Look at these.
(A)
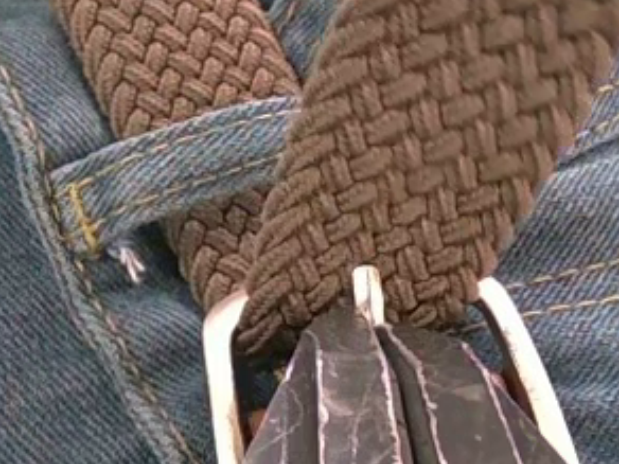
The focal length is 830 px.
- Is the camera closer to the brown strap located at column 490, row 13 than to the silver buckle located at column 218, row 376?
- Yep
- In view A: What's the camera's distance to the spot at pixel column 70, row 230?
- 11.6 cm or so.
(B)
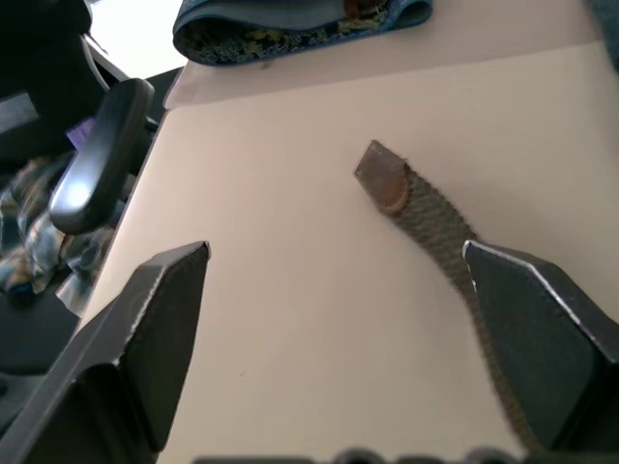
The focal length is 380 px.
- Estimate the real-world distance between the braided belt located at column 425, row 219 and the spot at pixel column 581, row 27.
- approx 14.3 cm
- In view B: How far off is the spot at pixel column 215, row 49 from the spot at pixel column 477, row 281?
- Close to 31.3 cm.
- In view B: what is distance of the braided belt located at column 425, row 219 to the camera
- About 20.0 cm.
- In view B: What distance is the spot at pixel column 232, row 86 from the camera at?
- The depth is 33.6 cm.
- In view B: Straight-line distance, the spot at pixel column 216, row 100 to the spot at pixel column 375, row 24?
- The distance is about 14.7 cm.
